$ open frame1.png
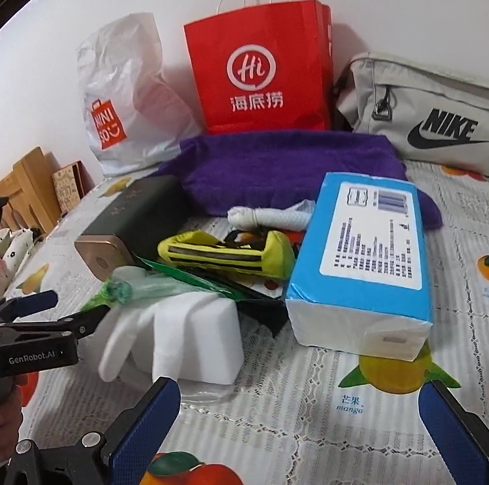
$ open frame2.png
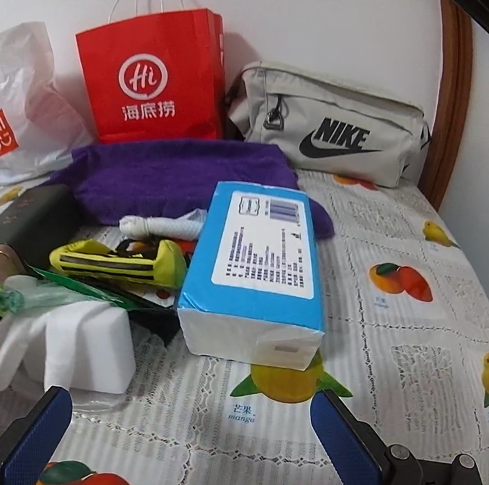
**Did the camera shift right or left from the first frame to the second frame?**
Right.

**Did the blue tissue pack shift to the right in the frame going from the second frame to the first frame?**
Yes.

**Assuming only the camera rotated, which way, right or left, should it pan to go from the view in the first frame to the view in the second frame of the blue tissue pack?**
Right.

